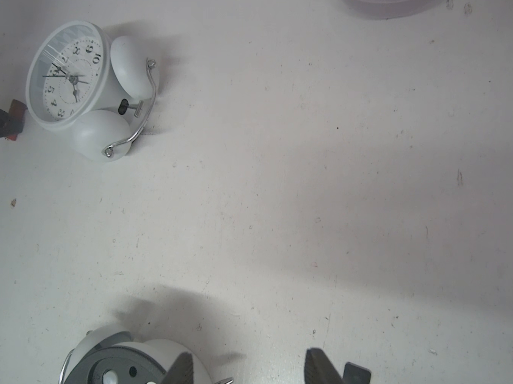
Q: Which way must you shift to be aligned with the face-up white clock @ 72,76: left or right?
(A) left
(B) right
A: (A)
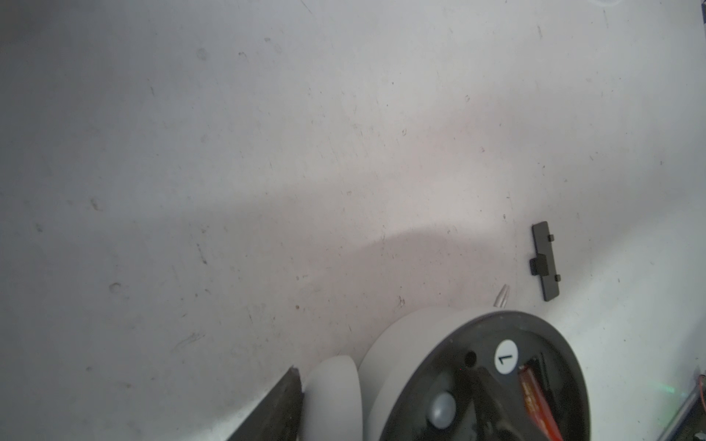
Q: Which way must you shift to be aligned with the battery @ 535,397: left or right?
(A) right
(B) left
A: (A)
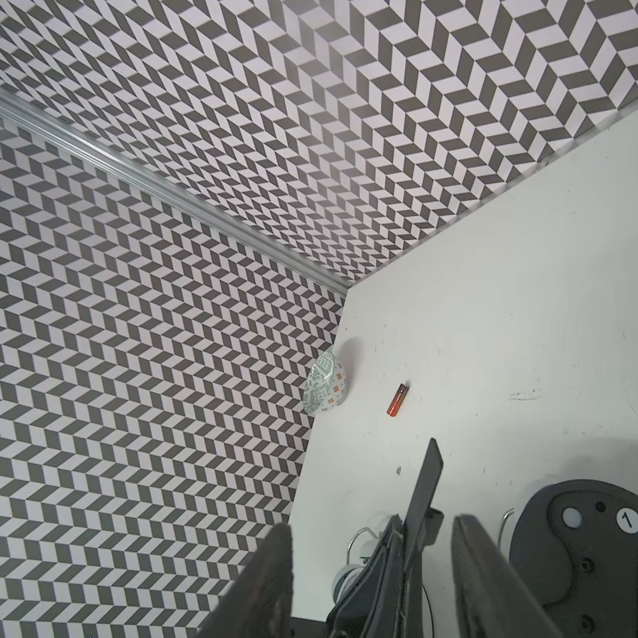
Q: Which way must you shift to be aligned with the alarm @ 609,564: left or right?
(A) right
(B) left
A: (A)
